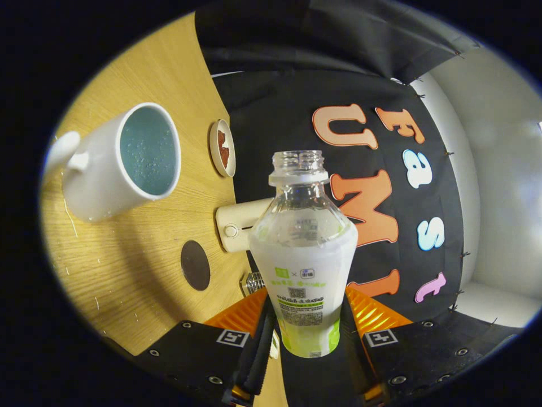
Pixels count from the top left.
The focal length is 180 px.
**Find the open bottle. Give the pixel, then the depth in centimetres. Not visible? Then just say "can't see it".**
(303,254), 7.5 centimetres

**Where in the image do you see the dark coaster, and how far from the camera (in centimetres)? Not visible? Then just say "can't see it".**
(195,265), 28.7 centimetres

